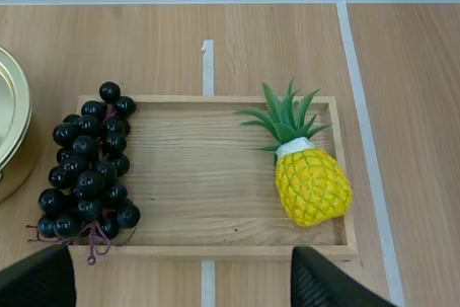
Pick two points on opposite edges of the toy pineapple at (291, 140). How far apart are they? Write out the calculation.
Actual size: about 12.1 cm
Edge pixels: (274, 92), (320, 222)
Size in pixels = sqrt((320 - 274)^2 + (222 - 92)^2) = 138 px
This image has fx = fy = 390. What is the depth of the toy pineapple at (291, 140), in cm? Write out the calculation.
Distance = focal length * actual size / size in pixels = 390 * 12.1 / 138 = 34.2 cm
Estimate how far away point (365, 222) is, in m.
0.369
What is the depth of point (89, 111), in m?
0.364
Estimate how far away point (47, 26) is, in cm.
46.4
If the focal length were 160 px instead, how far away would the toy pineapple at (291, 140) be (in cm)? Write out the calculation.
Distance = focal length * actual size / size in pixels = 160 * 12.1 / 138 = 14.0 cm
